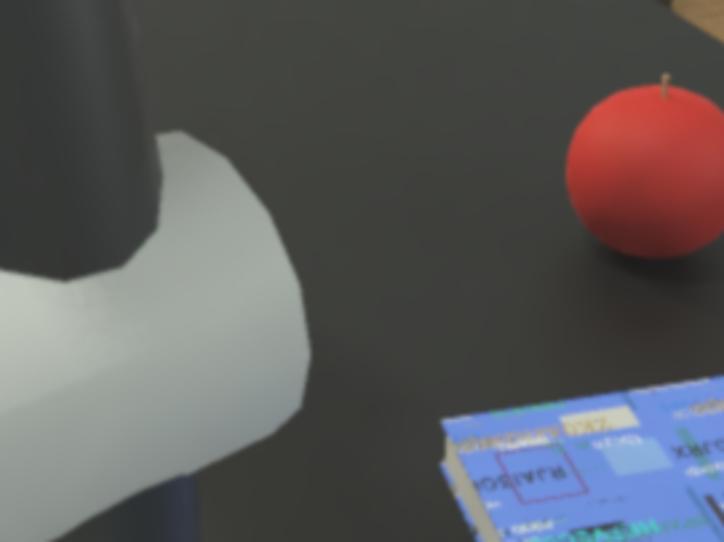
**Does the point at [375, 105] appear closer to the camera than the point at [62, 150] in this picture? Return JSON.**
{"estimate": false}

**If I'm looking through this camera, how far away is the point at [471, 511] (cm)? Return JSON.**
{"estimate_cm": 60.8}

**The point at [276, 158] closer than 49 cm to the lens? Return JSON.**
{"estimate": false}

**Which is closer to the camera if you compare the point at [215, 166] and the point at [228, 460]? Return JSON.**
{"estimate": "point at [215, 166]"}

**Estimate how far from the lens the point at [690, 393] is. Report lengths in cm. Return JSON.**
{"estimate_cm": 64.2}

